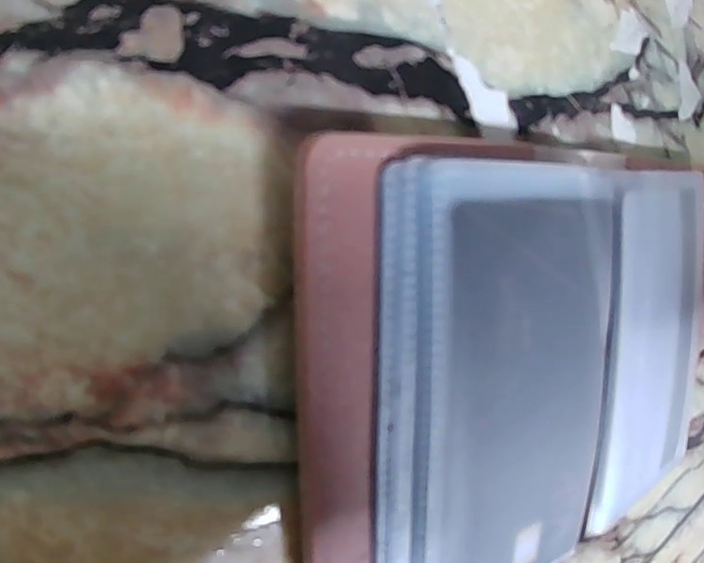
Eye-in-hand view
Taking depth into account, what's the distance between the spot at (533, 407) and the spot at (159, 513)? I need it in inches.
roughly 3 in
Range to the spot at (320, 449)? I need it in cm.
roughly 11 cm
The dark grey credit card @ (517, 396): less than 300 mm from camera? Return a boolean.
true
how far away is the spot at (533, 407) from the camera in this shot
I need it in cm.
roughly 13 cm
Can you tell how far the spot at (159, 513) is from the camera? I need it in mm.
roughly 95 mm
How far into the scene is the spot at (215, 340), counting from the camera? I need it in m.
roughly 0.10 m
